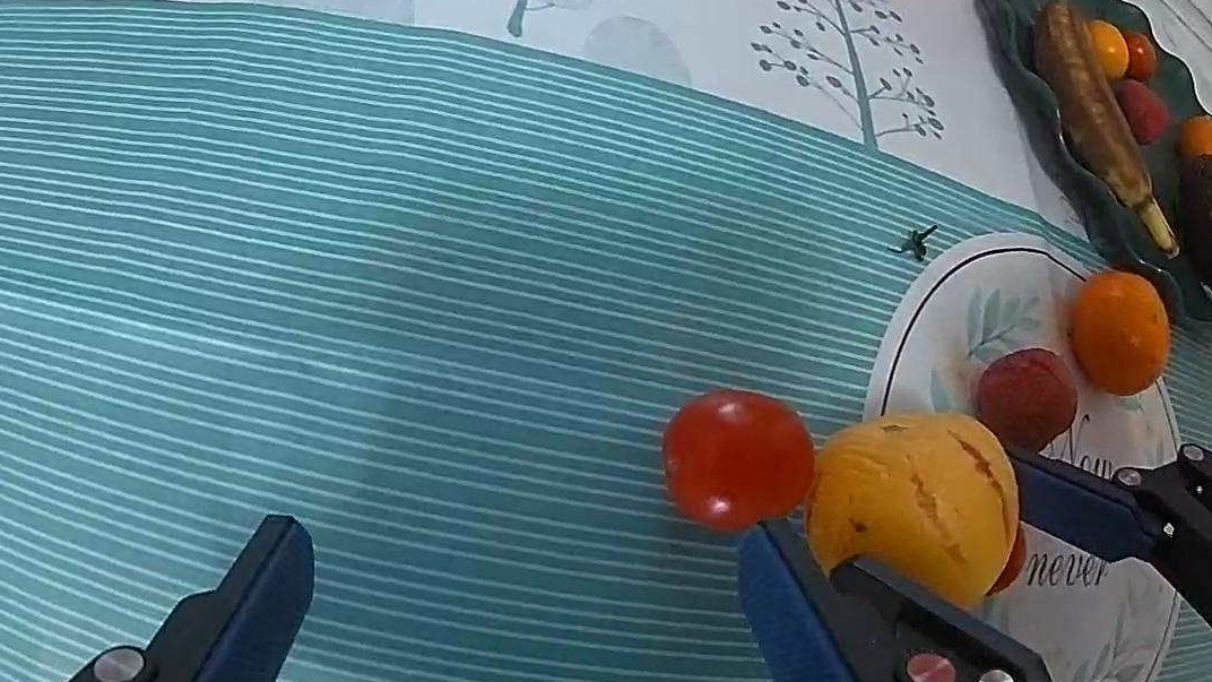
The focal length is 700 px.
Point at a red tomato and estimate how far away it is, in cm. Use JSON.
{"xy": [737, 451], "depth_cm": 14.5}
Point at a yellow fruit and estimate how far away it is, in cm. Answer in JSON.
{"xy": [919, 492], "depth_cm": 12.9}
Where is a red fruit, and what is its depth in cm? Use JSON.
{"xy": [1027, 400], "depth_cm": 16.2}
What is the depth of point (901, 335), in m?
0.191
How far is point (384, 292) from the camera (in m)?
0.173
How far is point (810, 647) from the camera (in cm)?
8.3
